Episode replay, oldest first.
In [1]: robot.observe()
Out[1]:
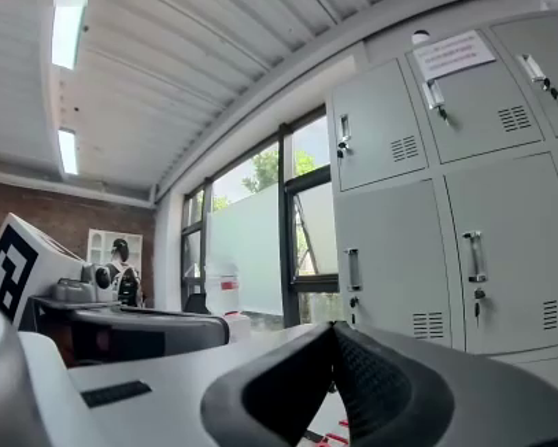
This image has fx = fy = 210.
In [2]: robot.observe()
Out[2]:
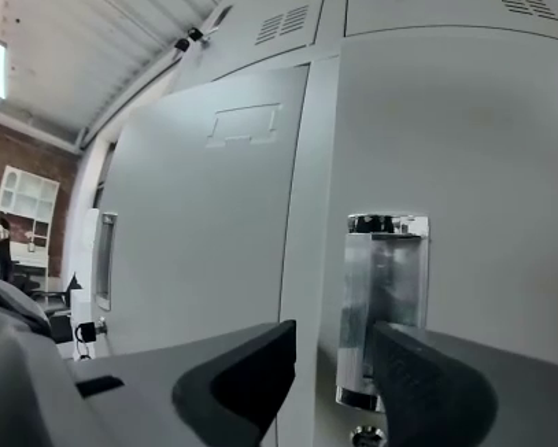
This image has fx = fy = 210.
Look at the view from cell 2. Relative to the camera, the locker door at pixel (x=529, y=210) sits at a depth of 6 centimetres.
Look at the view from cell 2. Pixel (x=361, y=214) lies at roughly 11 centimetres from the camera.
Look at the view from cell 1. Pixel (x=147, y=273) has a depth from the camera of 393 centimetres.
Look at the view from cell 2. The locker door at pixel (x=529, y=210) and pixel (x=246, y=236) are 18 centimetres apart.
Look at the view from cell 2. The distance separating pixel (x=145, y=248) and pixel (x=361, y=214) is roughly 19 centimetres.
